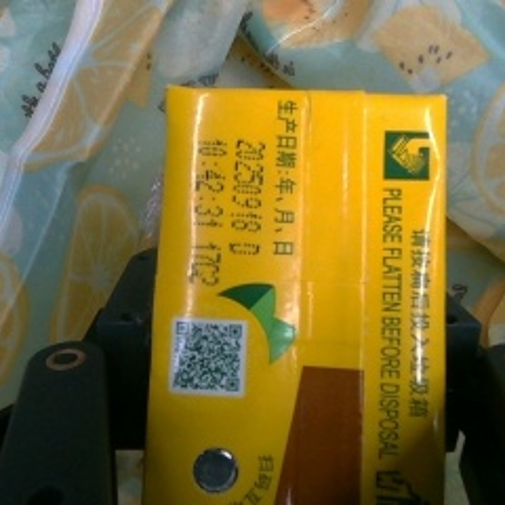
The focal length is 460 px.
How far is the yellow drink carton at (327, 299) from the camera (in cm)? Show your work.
Real size ≈ 3.4 cm
Endpoints: (154, 295), (444, 303)
Apparent size = √((444 - 154)² + (303 - 295)²) = 290 px
Distance = focal length × real size / apparent size = 460 × 3.4 / 290 = 5.4 cm
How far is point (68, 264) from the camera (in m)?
0.100
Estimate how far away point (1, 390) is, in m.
0.089
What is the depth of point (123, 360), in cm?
7.2
